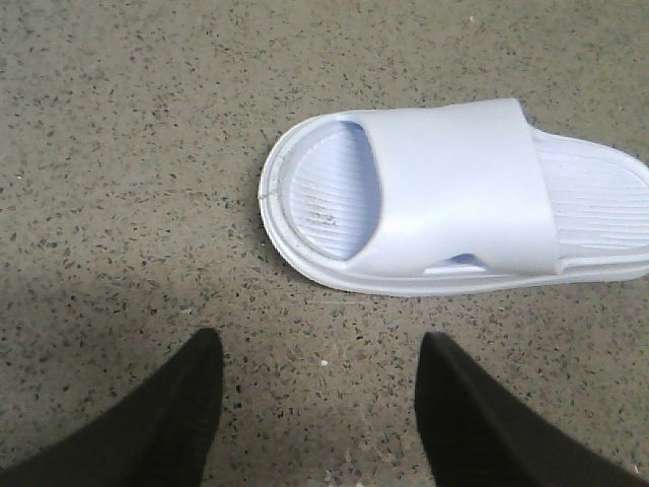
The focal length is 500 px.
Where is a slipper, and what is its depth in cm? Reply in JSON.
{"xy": [456, 198], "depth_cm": 21.9}
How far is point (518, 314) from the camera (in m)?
0.266
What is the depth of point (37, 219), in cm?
21.4
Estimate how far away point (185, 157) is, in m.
0.244
